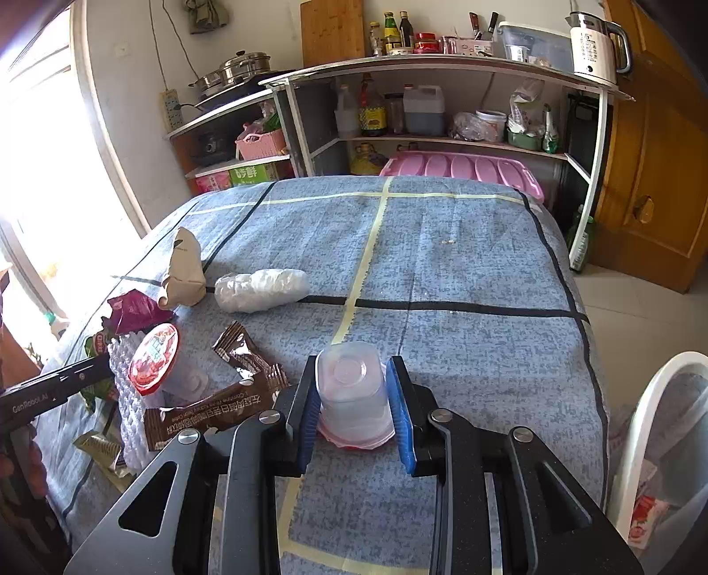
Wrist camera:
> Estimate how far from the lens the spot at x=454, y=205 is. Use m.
The depth is 0.25 meters.
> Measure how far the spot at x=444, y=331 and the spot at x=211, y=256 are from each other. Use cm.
Straight line: 24 centimeters.
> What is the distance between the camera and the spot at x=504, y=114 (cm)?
Roughly 76 centimeters from the viewpoint.
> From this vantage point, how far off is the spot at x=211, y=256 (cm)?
Roughly 26 centimeters from the viewpoint.
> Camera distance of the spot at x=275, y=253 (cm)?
It's roughly 24 centimeters from the lens.
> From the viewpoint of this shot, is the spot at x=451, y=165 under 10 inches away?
No
